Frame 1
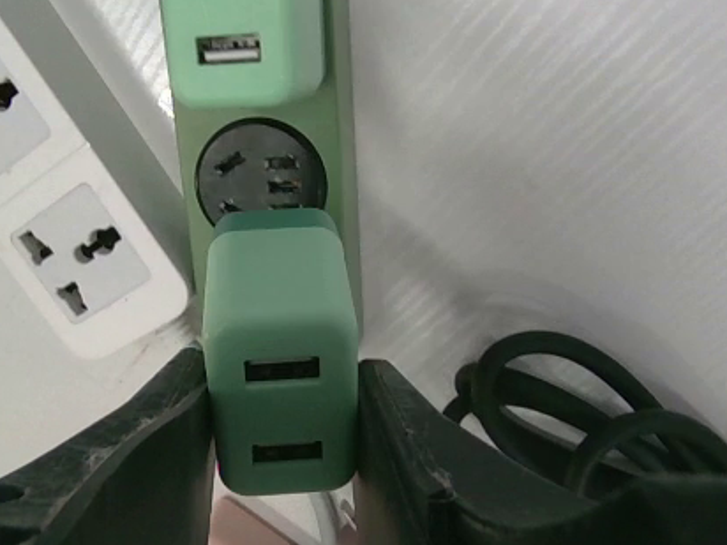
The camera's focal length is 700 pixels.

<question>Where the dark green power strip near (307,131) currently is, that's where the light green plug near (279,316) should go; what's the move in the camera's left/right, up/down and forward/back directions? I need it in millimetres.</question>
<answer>right by 6 mm, up by 44 mm, forward by 69 mm</answer>
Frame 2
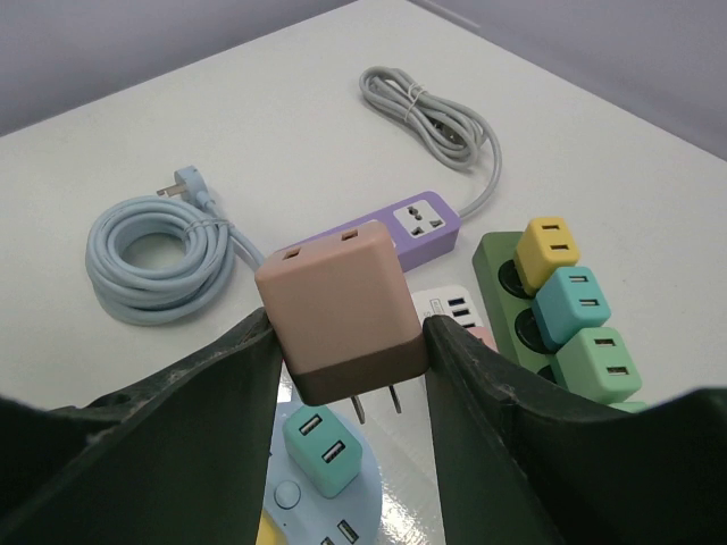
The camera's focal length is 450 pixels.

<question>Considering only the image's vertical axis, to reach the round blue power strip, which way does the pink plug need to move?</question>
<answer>down</answer>
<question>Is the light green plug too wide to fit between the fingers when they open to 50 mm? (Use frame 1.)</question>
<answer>no</answer>
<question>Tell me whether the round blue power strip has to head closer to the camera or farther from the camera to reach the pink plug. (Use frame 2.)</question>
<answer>closer</answer>
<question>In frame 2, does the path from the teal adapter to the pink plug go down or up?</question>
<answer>up</answer>
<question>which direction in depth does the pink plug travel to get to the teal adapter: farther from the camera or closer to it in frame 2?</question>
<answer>farther</answer>
